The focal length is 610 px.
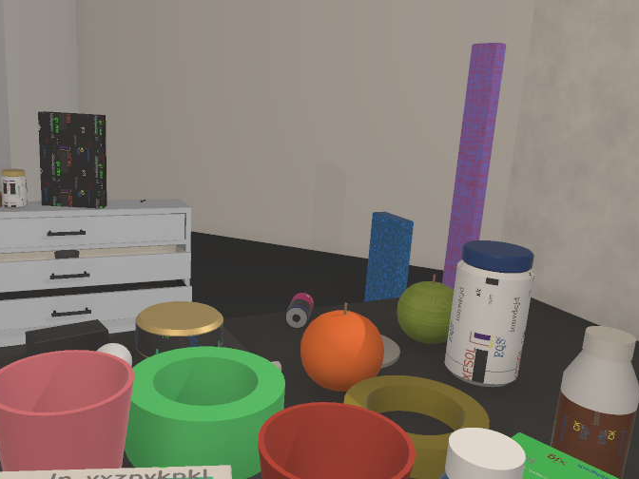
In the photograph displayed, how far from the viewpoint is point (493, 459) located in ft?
0.796

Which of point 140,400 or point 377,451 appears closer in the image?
point 377,451

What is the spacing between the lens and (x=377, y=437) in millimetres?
341

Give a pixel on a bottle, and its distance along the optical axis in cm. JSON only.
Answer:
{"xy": [598, 401], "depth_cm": 40.1}

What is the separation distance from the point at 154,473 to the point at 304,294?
17.56 inches

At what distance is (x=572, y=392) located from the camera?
16.24 inches

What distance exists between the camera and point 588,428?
1.335ft

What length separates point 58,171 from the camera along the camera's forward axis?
6.140 feet

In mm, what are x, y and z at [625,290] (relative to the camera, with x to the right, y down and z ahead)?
(356, 59, 727)

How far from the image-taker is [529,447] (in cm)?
34.6

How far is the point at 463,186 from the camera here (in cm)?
173.5

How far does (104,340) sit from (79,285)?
4.495 feet

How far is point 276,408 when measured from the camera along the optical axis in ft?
1.383

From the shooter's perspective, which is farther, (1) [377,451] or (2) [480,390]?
(2) [480,390]

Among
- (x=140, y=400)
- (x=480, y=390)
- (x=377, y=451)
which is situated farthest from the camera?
(x=480, y=390)

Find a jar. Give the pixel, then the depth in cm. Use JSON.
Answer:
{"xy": [490, 313], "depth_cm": 55.0}

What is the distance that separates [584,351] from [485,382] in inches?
6.28

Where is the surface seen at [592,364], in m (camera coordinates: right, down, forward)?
(0.179, 0.082, 0.407)

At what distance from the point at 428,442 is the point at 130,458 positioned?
0.207m
